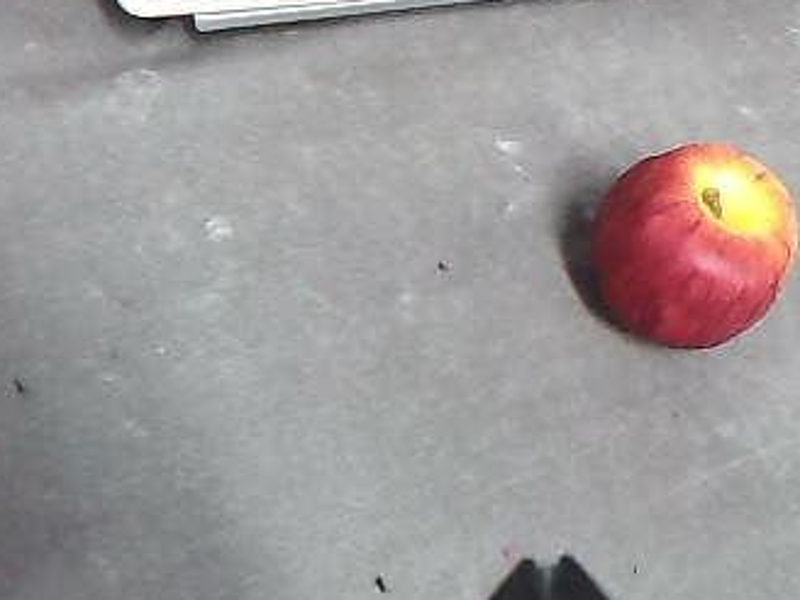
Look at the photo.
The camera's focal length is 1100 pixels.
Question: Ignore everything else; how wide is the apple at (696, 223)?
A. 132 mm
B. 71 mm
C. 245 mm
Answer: B

